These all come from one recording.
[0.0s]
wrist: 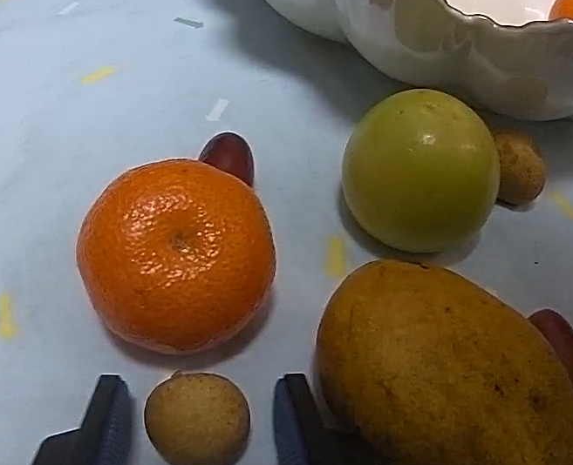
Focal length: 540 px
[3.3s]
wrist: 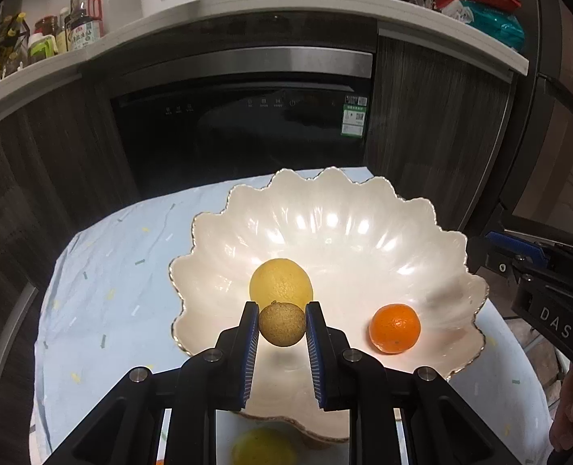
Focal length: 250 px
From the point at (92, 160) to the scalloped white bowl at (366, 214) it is 62.2 cm.
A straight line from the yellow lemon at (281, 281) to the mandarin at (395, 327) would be 9.9 cm long.
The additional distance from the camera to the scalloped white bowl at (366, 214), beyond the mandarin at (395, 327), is 12.1 cm.
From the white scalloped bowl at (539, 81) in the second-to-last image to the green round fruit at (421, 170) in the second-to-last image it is 6.1 cm.
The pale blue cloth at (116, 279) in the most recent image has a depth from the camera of 24.9 cm.
